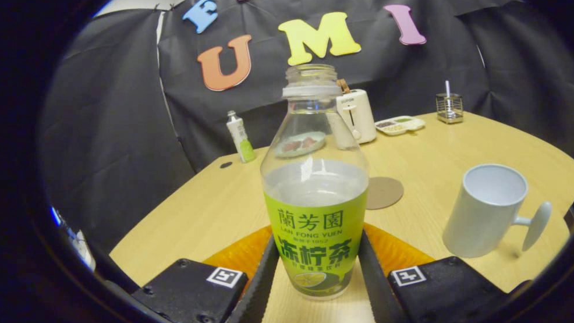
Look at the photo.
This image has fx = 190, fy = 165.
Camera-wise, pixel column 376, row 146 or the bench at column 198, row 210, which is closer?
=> the bench at column 198, row 210
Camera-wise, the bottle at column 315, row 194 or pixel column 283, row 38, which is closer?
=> the bottle at column 315, row 194
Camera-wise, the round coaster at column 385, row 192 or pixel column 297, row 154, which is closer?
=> pixel column 297, row 154
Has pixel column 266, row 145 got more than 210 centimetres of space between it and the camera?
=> no
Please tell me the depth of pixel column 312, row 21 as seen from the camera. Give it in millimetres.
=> 625 millimetres
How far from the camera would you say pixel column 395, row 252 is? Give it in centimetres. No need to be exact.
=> 9 centimetres
